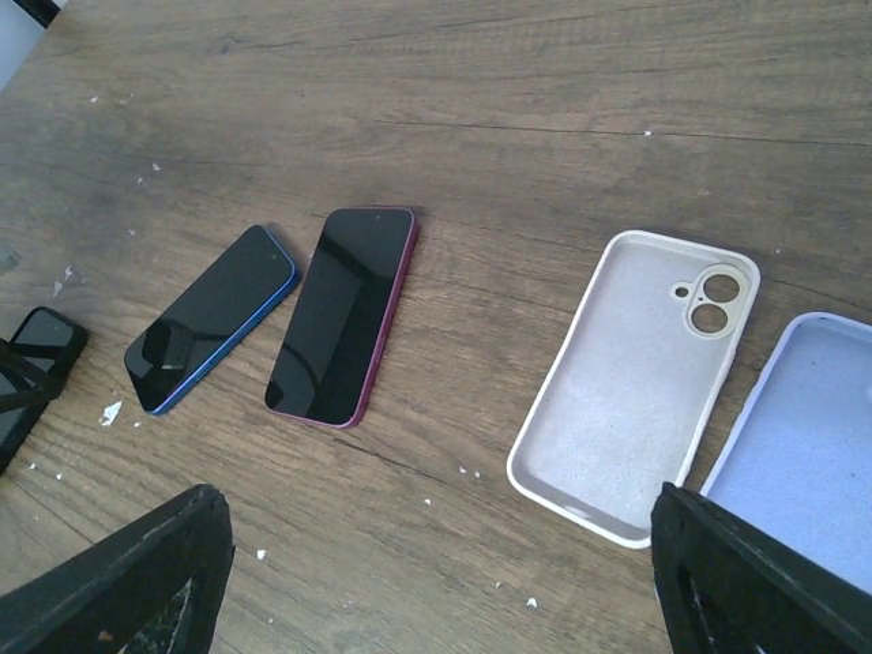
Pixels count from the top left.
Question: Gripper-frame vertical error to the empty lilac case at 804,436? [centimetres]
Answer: down by 6.8 centimetres

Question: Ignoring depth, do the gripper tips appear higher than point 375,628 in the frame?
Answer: yes

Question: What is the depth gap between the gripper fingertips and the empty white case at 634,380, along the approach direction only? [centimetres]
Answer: 15.6 centimetres

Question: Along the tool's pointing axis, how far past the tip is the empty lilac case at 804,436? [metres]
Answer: 0.117 metres

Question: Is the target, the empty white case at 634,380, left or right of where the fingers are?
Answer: right

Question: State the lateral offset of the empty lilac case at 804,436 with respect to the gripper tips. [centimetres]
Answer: right by 15.8 centimetres

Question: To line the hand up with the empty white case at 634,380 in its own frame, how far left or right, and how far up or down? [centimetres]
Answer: right by 9.6 centimetres, down by 6.4 centimetres

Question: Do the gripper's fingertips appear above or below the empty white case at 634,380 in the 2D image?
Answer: below

